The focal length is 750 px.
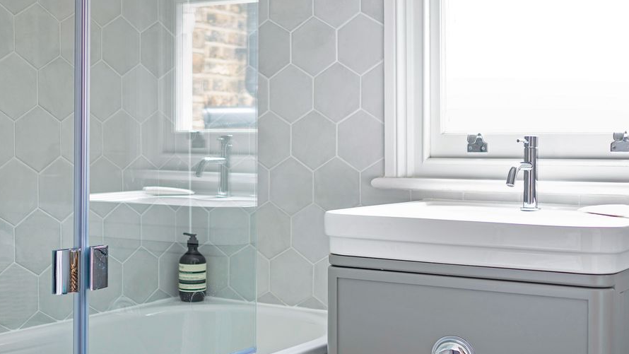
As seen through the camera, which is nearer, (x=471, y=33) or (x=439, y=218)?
(x=439, y=218)

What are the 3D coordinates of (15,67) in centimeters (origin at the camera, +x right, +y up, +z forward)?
(-53, 19, 133)

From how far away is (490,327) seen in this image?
1442 mm

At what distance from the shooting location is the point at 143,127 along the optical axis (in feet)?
4.99

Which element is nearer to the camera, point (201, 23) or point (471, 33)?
point (201, 23)

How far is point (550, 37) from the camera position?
1.98 m

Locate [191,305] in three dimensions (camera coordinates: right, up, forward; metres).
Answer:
(-0.27, -0.28, 1.63)

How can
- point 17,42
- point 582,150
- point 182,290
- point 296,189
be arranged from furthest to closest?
point 296,189
point 582,150
point 182,290
point 17,42

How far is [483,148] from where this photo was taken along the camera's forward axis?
2.00 meters

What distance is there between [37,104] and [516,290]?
37.2 inches

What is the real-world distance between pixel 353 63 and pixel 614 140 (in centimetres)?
74

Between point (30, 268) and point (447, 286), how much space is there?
79 centimetres

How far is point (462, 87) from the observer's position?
6.86ft

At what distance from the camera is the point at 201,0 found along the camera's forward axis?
5.33ft

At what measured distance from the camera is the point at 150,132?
1534 millimetres

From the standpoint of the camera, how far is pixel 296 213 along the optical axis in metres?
2.27

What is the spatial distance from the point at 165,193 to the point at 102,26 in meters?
0.36

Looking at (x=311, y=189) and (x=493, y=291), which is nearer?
(x=493, y=291)

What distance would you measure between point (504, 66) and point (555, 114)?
0.19 metres

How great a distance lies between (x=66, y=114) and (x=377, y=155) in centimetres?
99

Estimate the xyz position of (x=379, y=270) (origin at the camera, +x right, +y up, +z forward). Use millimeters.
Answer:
(136, -195, 1566)

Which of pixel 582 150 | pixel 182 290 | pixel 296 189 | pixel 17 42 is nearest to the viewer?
pixel 17 42

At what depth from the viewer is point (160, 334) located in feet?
5.11
